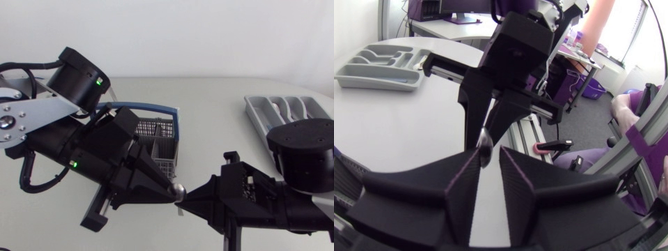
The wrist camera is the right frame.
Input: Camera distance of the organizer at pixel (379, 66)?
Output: 0.388 m
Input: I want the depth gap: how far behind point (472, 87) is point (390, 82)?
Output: 0.228 m
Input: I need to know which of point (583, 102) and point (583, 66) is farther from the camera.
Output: Point (583, 102)
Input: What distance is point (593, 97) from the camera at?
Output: 2.460 m
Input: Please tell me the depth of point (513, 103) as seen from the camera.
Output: 0.151 m
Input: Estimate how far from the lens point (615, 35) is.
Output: 2.206 m
